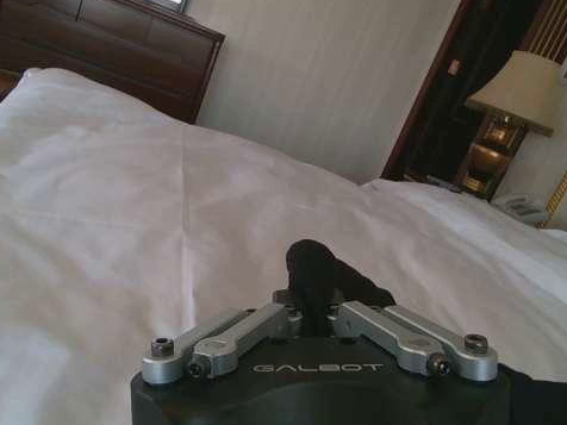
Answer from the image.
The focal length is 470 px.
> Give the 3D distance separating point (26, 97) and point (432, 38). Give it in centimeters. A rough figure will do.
roughly 314 cm
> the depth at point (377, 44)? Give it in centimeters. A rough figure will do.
roughly 330 cm
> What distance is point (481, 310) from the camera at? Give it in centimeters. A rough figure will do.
roughly 70 cm
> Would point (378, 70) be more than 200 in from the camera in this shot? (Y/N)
N
